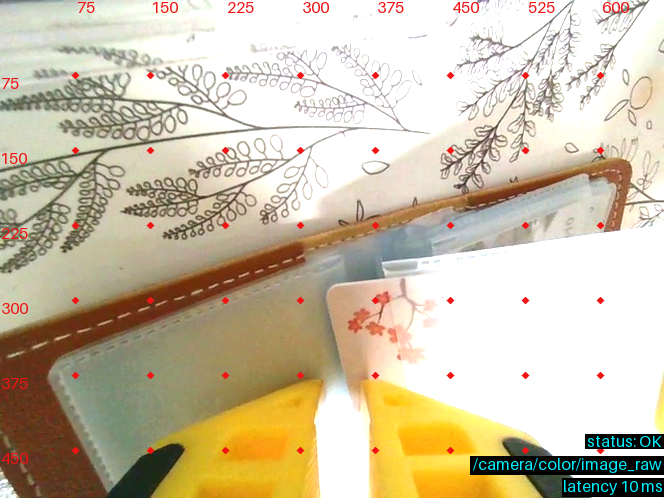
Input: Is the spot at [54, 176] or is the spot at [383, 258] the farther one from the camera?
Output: The spot at [383, 258]
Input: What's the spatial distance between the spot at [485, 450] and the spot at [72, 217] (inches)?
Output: 3.0 inches
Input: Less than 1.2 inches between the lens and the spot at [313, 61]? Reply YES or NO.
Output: NO
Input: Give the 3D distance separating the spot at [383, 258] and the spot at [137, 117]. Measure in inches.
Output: 2.1 inches
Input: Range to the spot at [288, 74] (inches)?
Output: 2.9 inches
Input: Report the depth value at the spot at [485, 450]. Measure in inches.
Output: 2.4 inches
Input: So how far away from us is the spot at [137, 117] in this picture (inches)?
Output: 2.6 inches
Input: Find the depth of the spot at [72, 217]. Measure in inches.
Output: 2.7 inches
